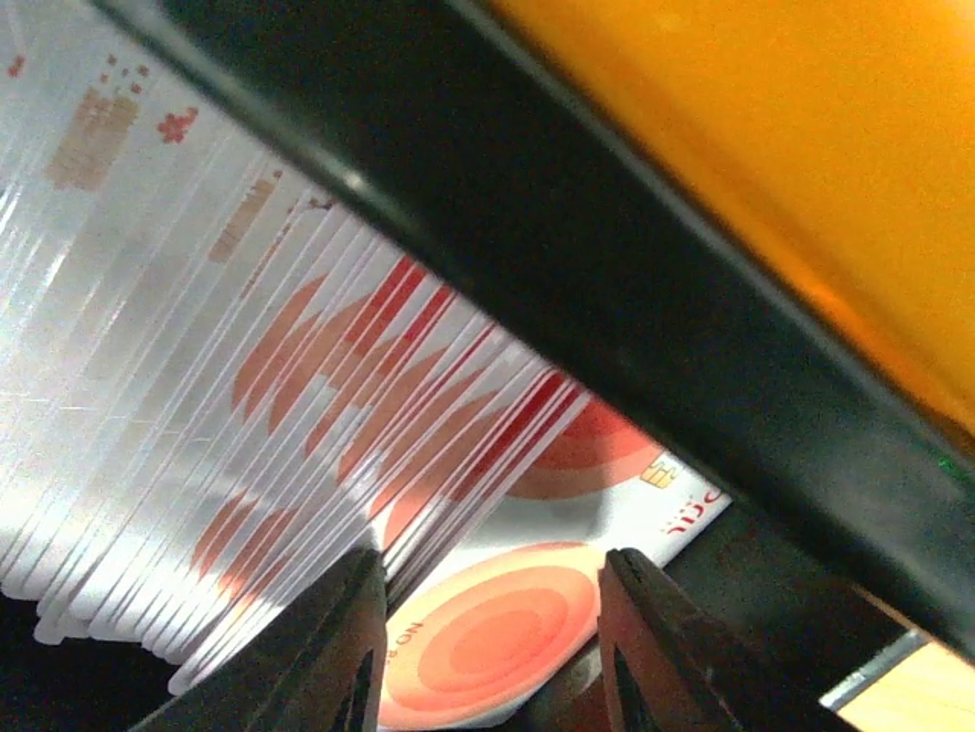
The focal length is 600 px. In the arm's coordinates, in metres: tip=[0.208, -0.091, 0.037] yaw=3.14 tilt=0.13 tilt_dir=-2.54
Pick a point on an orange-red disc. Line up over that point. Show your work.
Orange-red disc: pixel (495, 618)
Spot straight below the gripper: (489, 577)
Offset right in the image ≈ 0.002 m
Offset up in the image ≈ -0.012 m
Image right, in the arm's axes = (cos(yaw), sin(yaw)) = (cos(3.14), sin(3.14)) = (-1.000, 0.002)
Image up, in the arm's axes = (-sin(yaw), cos(yaw)) = (-0.002, -1.000)
Move = offset right * image right + offset up * image up = 0.002 * (-1.000, 0.002) + (-0.012) * (-0.002, -1.000) = (-0.002, 0.012) m
New position = tip + move = (0.208, -0.091) + (-0.002, 0.012) = (0.206, -0.079) m
Length of the move = sqrt((-0.002)^2 + 0.012^2) = 0.012 m
Lined up already (within 0.02 m)? 0.012 < 0.02, so yes
